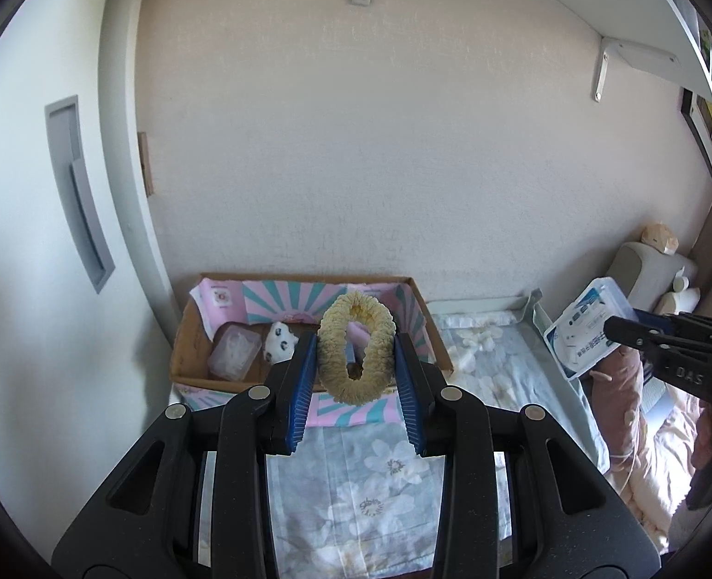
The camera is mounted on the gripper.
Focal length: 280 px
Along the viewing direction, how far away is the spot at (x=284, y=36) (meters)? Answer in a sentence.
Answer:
The distance from the camera to the spot at (x=284, y=36) is 0.199 m.
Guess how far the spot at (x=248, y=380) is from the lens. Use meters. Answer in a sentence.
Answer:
The estimated depth of the spot at (x=248, y=380) from the camera is 0.359 m.
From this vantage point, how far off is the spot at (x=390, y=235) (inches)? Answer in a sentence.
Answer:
From the viewpoint of this photo, the spot at (x=390, y=235) is 15.2 in away.
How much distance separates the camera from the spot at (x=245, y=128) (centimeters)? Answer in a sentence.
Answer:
Measured from the camera, the spot at (x=245, y=128) is 26.2 cm away.
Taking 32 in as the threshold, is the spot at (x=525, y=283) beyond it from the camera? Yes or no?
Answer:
No.
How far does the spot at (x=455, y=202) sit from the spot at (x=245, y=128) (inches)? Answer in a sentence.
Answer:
The spot at (x=245, y=128) and the spot at (x=455, y=202) are 11.3 in apart.
